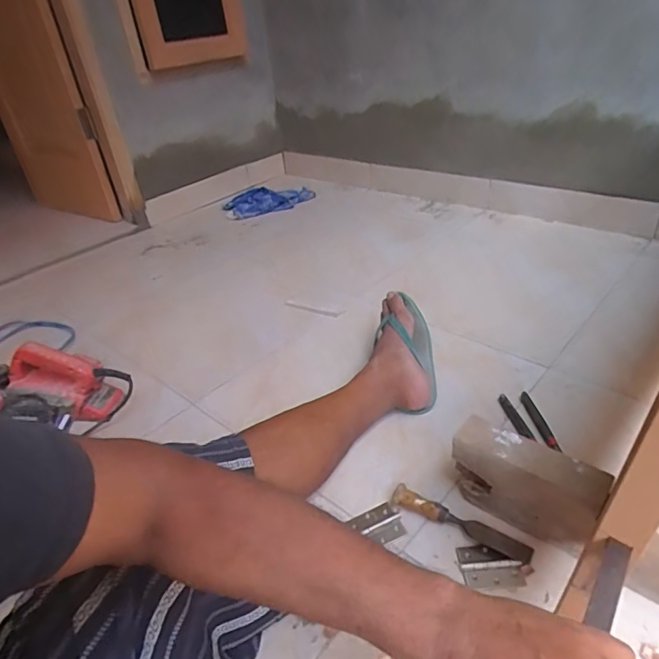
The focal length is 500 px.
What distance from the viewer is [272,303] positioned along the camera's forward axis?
1287 millimetres

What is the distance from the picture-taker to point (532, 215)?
159.9 cm

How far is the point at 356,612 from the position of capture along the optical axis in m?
0.328

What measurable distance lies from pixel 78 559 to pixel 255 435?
0.412 m

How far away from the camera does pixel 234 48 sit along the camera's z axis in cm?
193.6

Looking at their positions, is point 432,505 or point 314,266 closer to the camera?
point 432,505

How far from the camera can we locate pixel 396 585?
337mm

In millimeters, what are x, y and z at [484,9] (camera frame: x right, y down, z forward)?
(433, -893, 1382)

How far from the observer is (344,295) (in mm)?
1262

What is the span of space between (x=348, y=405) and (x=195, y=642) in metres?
0.391

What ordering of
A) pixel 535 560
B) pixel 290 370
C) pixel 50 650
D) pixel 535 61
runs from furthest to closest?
pixel 535 61, pixel 290 370, pixel 535 560, pixel 50 650

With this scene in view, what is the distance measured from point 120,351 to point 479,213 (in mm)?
1148

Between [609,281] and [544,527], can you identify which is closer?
[544,527]

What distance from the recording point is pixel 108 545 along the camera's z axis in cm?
32.8

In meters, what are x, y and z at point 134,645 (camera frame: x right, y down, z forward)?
(-0.182, 0.295, 0.462)

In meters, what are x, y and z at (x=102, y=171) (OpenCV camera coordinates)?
(-0.954, -0.665, 2.081)

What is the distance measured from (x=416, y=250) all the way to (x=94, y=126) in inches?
55.07

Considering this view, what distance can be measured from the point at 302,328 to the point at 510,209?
2.896ft

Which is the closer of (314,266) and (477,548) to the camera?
(477,548)

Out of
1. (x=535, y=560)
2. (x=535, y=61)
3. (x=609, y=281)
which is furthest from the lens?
(x=535, y=61)

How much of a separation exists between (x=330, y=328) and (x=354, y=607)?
0.860 m

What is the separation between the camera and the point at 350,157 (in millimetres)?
2035

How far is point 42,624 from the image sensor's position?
1.564 ft
